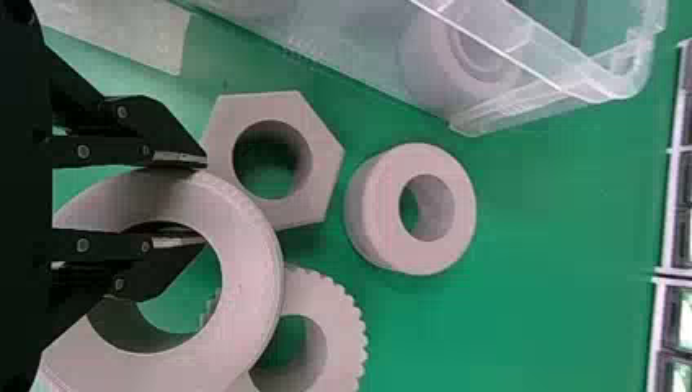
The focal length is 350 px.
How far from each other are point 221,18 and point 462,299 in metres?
0.310

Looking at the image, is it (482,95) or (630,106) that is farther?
(630,106)

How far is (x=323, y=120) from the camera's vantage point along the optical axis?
0.285 meters

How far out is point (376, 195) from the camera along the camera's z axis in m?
0.244

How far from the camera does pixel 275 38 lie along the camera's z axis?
263mm

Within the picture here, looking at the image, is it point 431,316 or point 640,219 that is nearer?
point 431,316

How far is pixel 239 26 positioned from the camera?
263 millimetres

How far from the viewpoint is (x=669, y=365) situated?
397mm

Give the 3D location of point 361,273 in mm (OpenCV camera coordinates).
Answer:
(11, 61, 289)

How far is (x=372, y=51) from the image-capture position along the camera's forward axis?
24.7cm

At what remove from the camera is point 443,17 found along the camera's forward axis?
179mm

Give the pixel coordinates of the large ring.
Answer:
(253, 262)

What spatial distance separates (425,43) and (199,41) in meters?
0.159

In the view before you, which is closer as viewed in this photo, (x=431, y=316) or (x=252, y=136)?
(x=252, y=136)

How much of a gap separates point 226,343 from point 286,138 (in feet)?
0.497

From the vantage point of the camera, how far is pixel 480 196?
1.123 feet

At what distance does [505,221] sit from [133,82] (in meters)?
0.340

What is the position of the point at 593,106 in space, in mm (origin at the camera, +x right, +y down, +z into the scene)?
(295, -111, 419)
